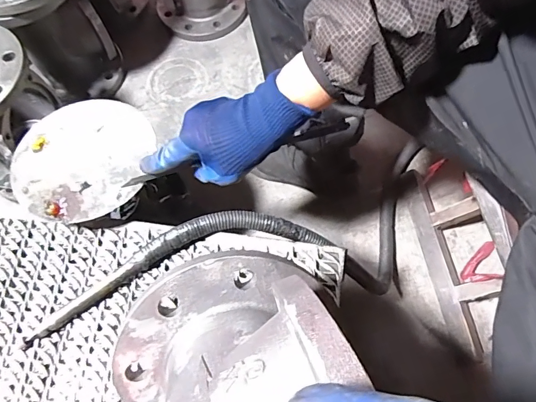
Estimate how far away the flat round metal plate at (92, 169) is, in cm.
46.4
